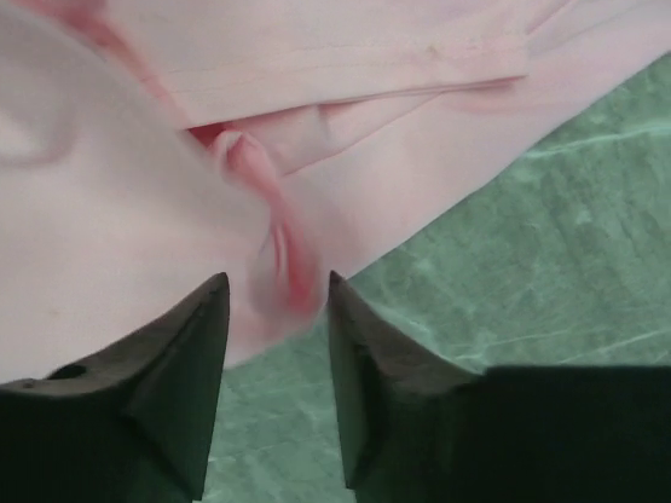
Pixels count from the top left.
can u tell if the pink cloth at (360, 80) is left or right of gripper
Right.
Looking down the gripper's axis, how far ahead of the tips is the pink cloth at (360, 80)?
72 millimeters.
